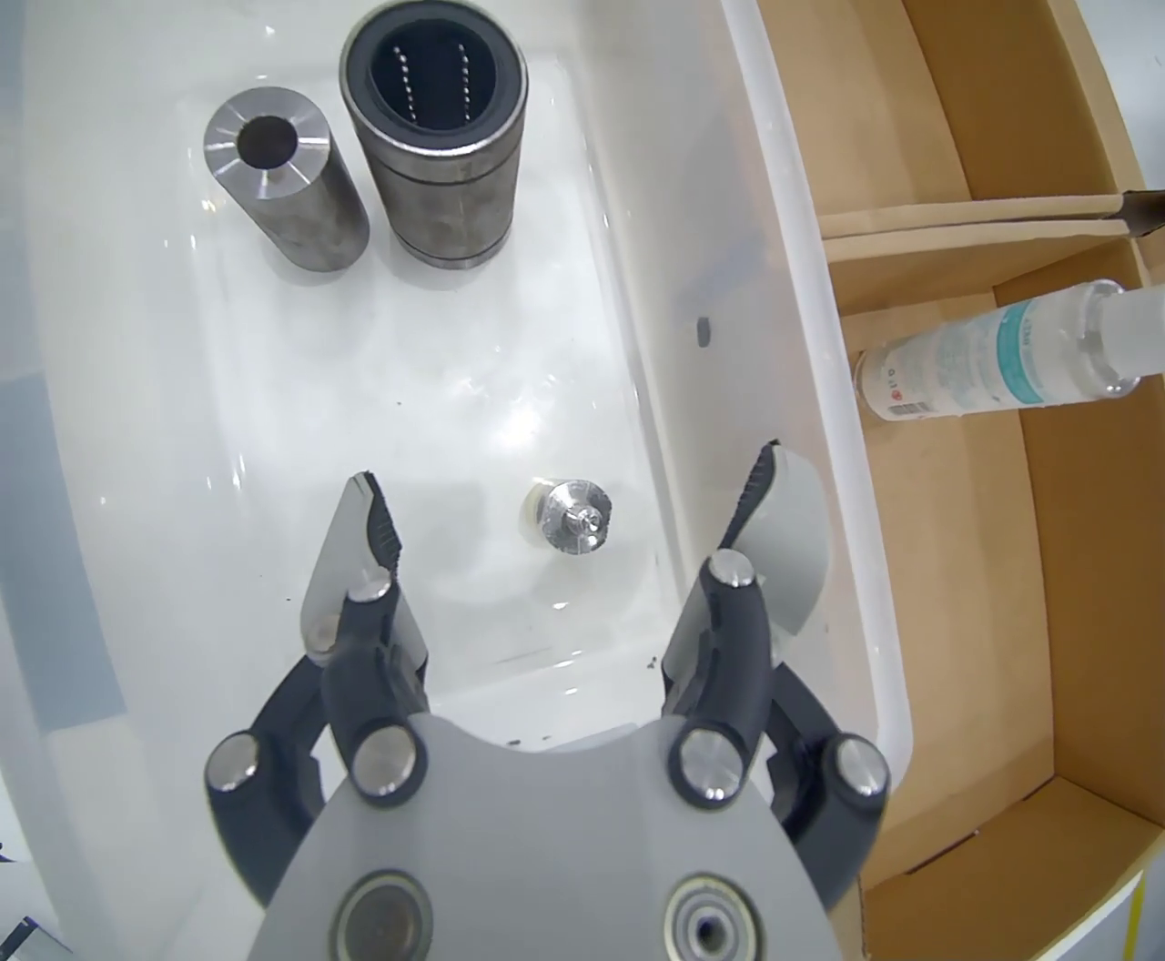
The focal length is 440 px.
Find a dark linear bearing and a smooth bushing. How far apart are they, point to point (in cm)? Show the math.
Dark linear bearing: at (435, 136), depth ~ 11.6 cm
Smooth bushing: at (288, 177), depth ~ 12.7 cm
Offset across the image ~ 4.8 cm
Depth offset = 12.7 - 11.6 = 1.1 cm
Straight-line distance = sqrt(offset across the image**2 + depth offset**2) = sqrt(4.8**2 + 1.1**2) = 4.9 cm
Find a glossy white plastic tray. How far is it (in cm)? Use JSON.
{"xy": [791, 271], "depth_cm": 10.3}
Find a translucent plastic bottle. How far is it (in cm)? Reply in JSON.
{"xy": [1003, 361], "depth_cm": 14.4}
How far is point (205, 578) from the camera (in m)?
0.17
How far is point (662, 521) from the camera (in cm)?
19.9
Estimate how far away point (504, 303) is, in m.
0.19
